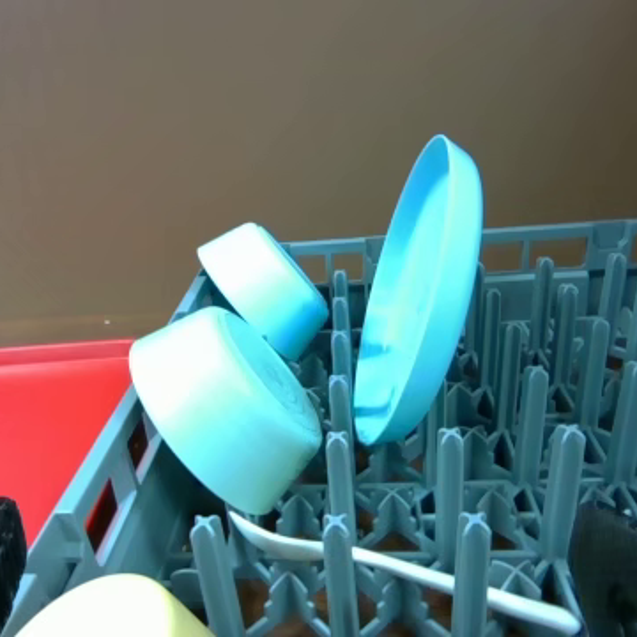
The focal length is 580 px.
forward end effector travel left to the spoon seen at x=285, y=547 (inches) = 5.2
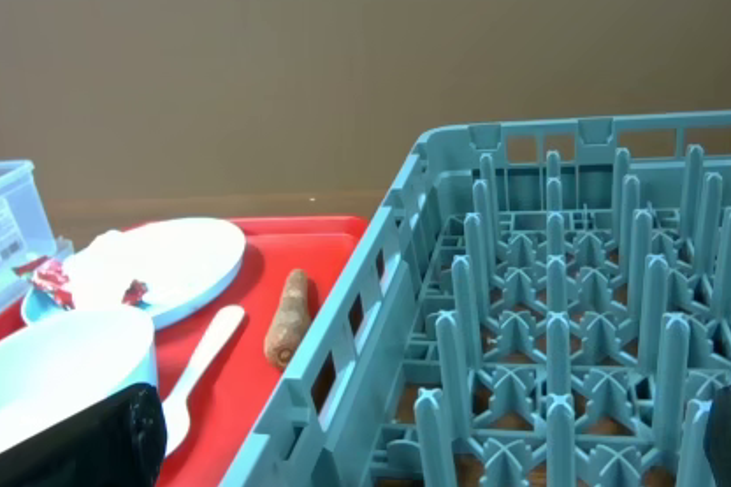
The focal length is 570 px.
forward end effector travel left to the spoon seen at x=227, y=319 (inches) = 11.4
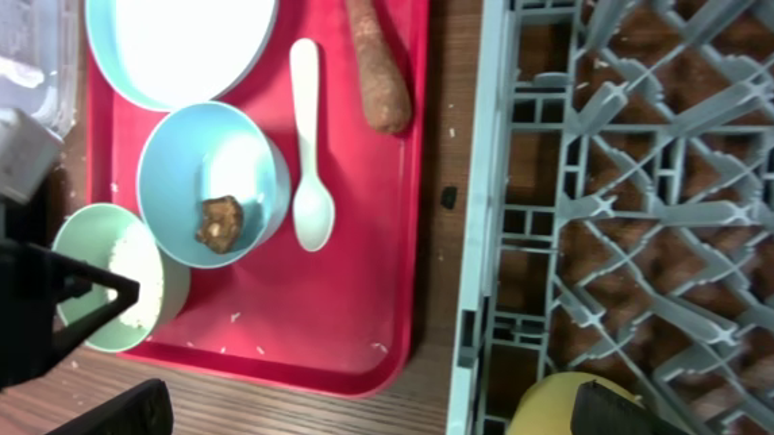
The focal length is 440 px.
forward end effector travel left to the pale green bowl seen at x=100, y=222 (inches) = 10.4
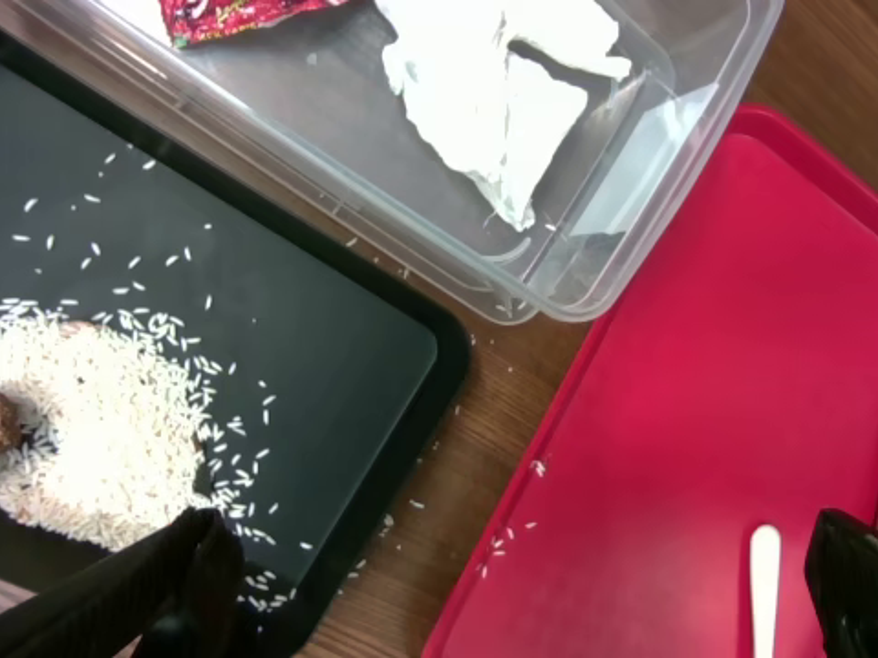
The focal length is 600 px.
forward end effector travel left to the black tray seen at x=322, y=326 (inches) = 7.8
